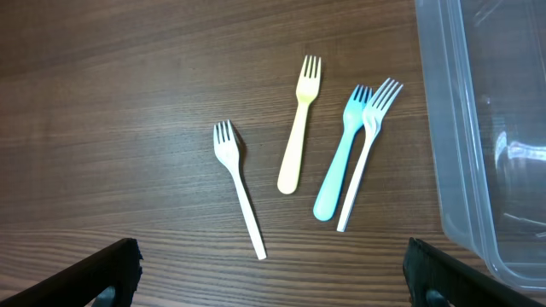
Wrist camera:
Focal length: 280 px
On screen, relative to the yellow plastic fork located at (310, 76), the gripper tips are lower.
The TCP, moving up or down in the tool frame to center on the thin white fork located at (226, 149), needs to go 65 millimetres down.
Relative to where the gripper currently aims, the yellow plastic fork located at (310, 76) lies 43 millimetres right and 11 millimetres up.
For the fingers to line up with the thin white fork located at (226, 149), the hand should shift 54 millimetres left.
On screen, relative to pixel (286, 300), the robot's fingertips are higher.
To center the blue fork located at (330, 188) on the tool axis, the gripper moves 63 millimetres right and 96 millimetres down.
